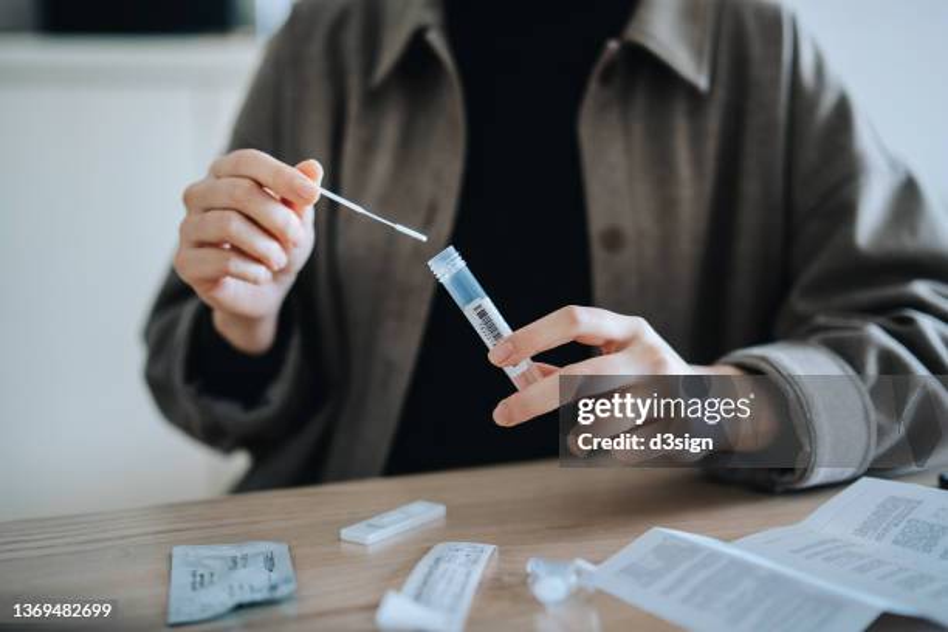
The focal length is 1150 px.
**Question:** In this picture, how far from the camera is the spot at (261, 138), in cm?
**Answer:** 98.7 cm

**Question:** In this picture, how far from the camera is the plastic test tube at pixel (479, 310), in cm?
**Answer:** 71.5 cm

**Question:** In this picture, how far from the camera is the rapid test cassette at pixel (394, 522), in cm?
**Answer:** 70.2 cm

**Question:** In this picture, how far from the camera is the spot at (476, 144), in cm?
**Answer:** 100.5 cm

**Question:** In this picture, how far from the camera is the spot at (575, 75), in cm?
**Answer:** 100.9 cm

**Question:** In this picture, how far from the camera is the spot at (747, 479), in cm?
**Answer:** 76.7 cm

